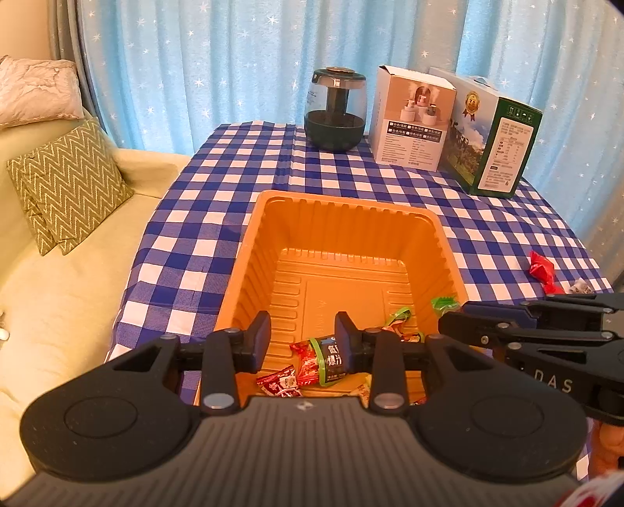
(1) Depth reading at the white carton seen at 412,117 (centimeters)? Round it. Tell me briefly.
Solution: Approximately 48 cm.
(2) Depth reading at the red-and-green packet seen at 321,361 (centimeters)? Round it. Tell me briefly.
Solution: Approximately 23 cm.
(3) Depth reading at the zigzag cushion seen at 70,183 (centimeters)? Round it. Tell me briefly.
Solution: Approximately 73 cm.
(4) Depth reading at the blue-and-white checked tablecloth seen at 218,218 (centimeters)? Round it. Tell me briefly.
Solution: Approximately 39 cm.
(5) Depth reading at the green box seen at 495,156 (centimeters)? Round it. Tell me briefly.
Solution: Approximately 43 cm.
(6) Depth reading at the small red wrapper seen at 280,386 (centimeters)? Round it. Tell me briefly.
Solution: Approximately 22 cm.
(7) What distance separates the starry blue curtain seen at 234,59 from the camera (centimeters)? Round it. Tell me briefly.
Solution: Approximately 74 cm.
